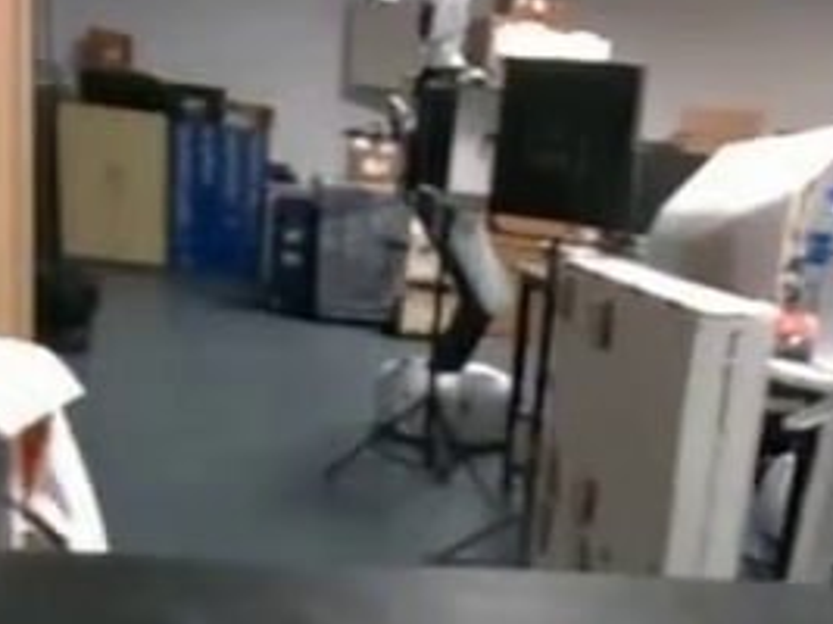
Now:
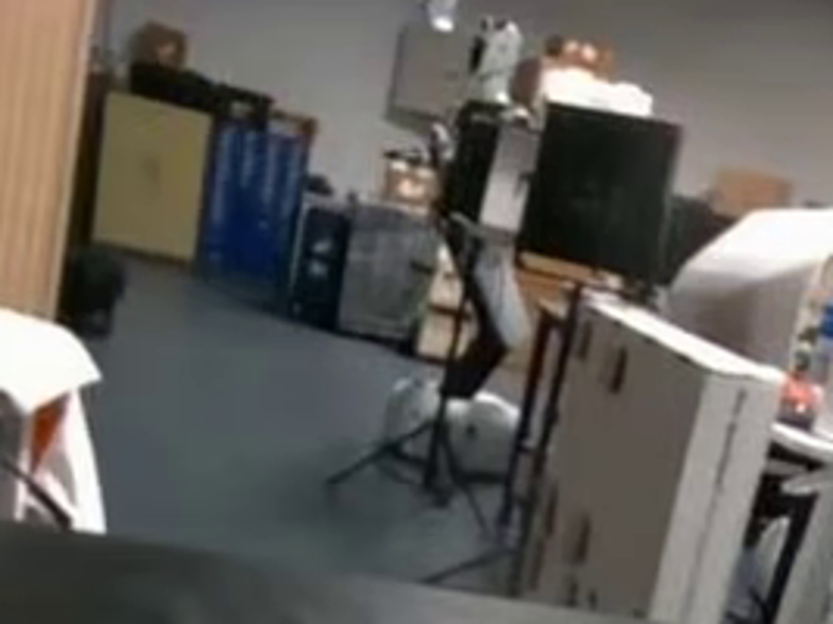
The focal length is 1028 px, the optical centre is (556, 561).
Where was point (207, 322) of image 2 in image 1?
[187, 326]
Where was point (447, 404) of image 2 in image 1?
[437, 379]
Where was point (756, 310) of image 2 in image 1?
[738, 246]
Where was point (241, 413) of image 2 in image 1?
[232, 412]
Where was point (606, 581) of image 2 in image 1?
[617, 538]
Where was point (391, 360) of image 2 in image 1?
[376, 341]
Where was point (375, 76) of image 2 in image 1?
[326, 55]
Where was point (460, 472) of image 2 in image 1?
[458, 446]
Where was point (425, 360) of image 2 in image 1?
[410, 337]
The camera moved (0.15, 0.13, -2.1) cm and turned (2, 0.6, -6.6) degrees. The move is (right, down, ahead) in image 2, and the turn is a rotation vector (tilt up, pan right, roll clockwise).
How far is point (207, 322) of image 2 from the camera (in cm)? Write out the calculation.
Same point in image 1: (187, 326)
Lens distortion: small
Without the rotation = (187, 326) rotated by (-2, -0.6, 6.6) degrees = (205, 321)
Shift in x = 205 − 207 = -2 px, too small to triangulate
Depth by eye ≈ 537.5 cm
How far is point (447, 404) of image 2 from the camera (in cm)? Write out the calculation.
Same point in image 1: (437, 379)
Lens distortion: small
Without the rotation = (437, 379) rotated by (-2, -0.6, 6.6) degrees = (446, 403)
Shift in x = 446 − 447 = -1 px, too small to triangulate
Depth by eye ≈ 356.8 cm
